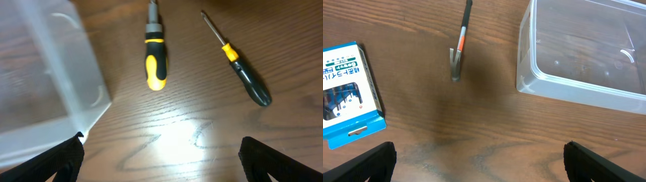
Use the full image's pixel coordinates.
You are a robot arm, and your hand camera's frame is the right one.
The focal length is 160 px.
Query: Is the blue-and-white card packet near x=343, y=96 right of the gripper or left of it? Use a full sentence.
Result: The side of the gripper that the blue-and-white card packet near x=343, y=96 is on is the left.
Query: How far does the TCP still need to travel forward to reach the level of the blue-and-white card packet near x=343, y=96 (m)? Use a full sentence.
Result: In the pointing direction, the distance still to close between the jaws and the blue-and-white card packet near x=343, y=96 is 0.14 meters.
